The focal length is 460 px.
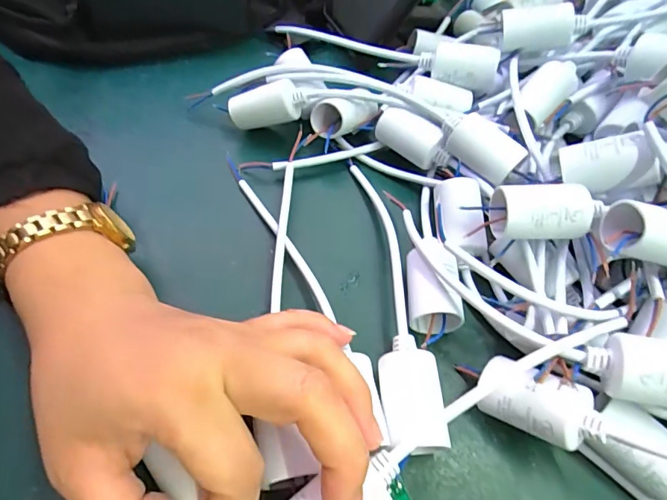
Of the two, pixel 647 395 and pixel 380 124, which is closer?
pixel 647 395

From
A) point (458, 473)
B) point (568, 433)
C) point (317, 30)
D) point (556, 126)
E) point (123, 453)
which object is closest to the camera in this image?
point (123, 453)

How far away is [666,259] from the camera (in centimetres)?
21.4

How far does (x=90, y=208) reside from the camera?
22.9 cm

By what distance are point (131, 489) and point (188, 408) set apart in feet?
0.139

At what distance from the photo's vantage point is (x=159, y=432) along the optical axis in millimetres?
154

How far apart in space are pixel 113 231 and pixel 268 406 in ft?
0.431

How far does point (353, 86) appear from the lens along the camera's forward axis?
12.38 inches

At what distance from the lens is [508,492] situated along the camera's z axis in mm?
216

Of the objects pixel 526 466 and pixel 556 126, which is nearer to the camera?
pixel 526 466

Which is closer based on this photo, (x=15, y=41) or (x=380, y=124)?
(x=380, y=124)

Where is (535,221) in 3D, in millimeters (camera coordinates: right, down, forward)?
(99, -14, 225)

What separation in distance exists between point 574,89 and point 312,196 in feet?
0.603

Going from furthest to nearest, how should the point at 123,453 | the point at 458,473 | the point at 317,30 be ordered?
1. the point at 317,30
2. the point at 458,473
3. the point at 123,453

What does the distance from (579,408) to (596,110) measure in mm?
198

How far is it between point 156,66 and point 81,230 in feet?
0.663

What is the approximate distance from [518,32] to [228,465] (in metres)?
0.306

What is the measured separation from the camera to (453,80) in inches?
12.69

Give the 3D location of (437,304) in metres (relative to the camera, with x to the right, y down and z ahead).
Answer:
(0.053, 0.028, 0.236)

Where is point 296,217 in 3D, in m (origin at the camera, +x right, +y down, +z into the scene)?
(-0.027, -0.024, 0.334)

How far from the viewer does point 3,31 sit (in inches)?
14.47

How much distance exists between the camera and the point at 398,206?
0.293 m

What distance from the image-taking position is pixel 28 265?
20.2 centimetres
